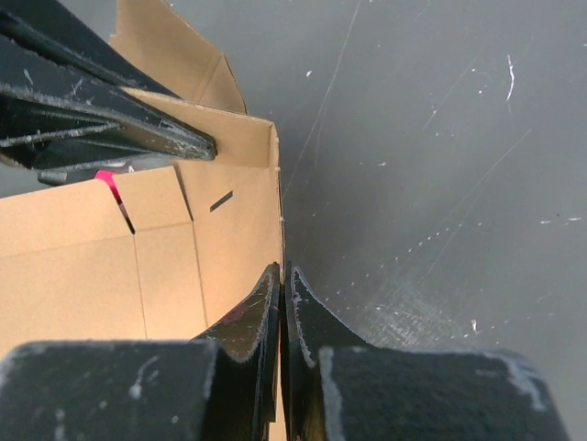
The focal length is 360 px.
Prompt: Which is nearer to the camera, would you say: the point at (436,25) or the point at (121,118)?
Response: The point at (121,118).

Prompt: What distance separates the point at (83,150) from the camera? Report lengths in centimeters.
Response: 15.2 cm.

Prompt: Please tell me the depth of the point at (114,303) as seen from the camera. Report lengths in centimeters.
Response: 34.3 cm.

Prompt: Need depth of the point at (453,171) from the camera. Report lengths in centimeters.
Response: 31.7 cm.

